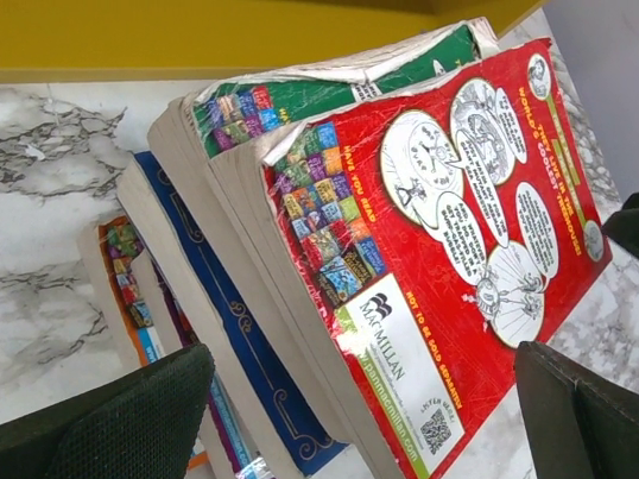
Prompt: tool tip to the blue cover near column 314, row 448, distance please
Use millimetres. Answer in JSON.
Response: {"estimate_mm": 85}

